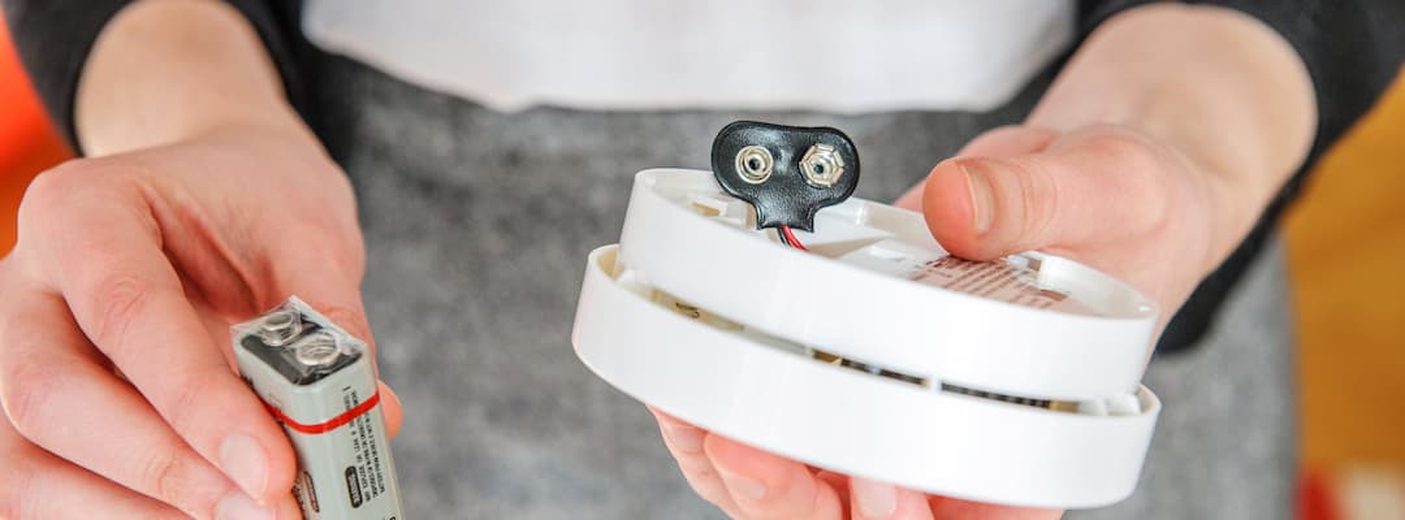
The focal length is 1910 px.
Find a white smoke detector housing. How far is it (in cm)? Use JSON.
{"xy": [876, 346], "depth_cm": 33.0}
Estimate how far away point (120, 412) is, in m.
0.349
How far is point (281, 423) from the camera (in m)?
0.342
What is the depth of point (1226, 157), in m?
0.478
